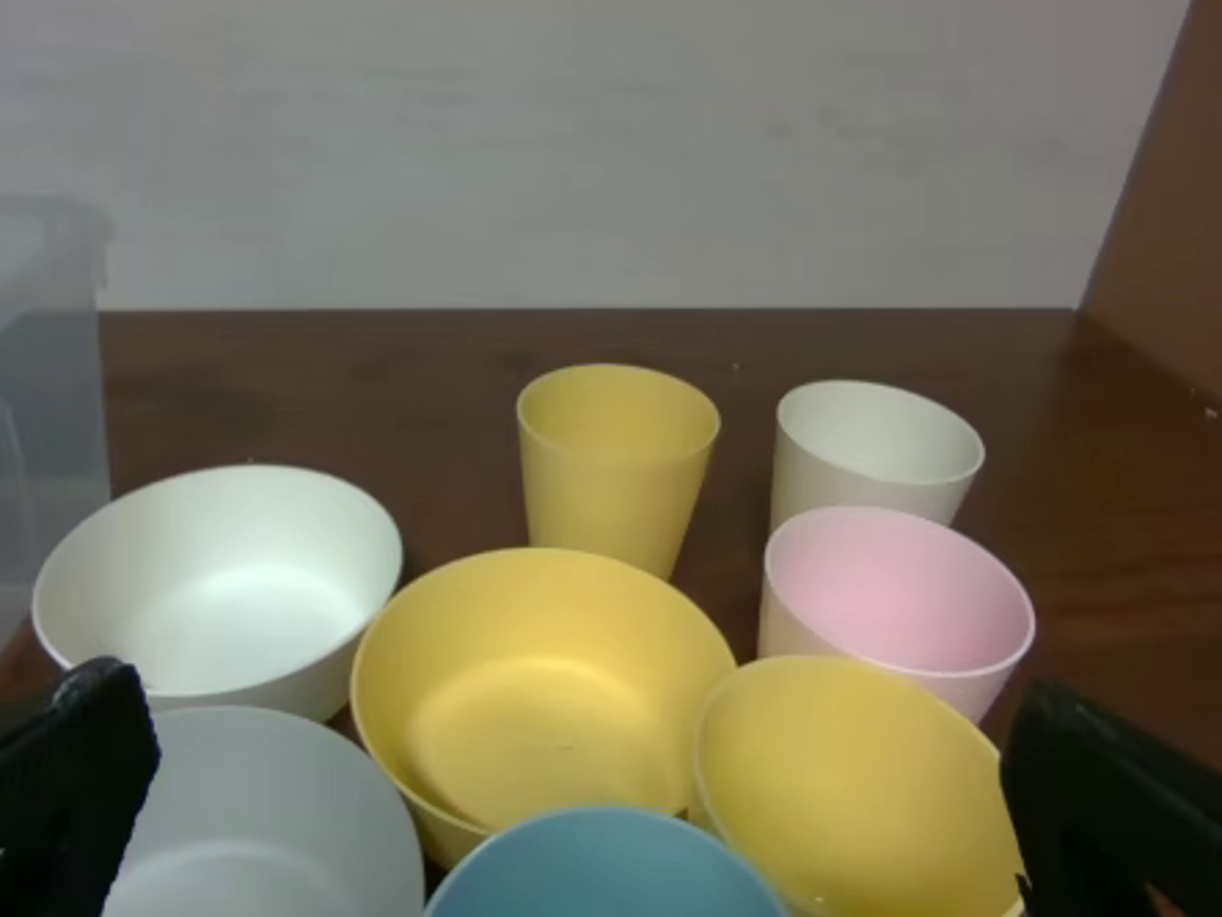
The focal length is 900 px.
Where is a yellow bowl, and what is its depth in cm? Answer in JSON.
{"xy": [538, 667], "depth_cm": 33.4}
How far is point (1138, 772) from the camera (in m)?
0.07
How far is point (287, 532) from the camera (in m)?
0.36
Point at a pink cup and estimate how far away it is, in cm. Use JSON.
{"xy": [893, 596], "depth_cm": 30.6}
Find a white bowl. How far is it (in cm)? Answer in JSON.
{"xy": [221, 582], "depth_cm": 35.6}
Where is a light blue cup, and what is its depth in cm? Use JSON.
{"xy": [593, 860], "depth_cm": 19.4}
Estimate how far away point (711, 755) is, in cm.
22.7
